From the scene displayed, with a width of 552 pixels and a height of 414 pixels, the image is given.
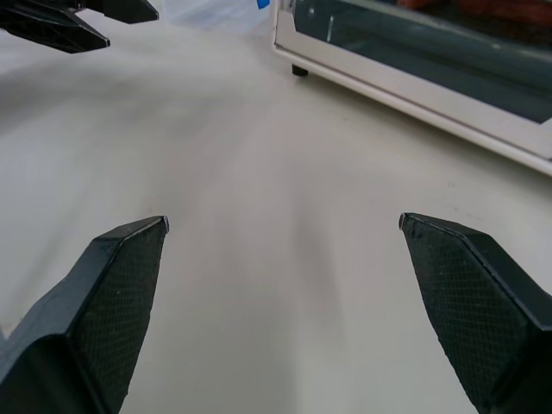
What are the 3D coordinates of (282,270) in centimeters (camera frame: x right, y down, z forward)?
(0.6, 3.6, 19.2)

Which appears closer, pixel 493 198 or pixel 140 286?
pixel 140 286

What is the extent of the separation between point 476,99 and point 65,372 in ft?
0.91

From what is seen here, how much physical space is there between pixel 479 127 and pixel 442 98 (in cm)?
3.3

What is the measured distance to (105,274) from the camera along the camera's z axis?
0.214ft

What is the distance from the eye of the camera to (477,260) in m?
0.07

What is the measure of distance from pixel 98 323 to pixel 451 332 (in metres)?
0.07

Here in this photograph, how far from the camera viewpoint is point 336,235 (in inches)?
8.25

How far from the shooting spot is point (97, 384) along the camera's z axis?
0.202 ft

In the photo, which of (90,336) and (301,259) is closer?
(90,336)

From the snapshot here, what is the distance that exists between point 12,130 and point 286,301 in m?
0.25

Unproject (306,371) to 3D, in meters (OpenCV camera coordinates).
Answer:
(0.016, 0.076, 0.157)

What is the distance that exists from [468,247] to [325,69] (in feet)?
0.86

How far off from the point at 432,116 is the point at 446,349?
0.750 feet

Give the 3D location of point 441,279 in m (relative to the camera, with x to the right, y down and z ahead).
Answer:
(0.041, 0.017, 0.081)

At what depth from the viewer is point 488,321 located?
0.07 metres

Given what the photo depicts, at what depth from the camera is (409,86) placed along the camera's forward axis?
26.3 cm

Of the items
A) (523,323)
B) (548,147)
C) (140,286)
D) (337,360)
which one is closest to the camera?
(523,323)

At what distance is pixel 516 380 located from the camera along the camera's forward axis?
0.194 feet

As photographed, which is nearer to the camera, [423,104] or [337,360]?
[337,360]

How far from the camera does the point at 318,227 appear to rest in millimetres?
214

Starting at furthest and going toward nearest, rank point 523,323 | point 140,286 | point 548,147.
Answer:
point 548,147 > point 140,286 > point 523,323

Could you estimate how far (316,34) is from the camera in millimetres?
286
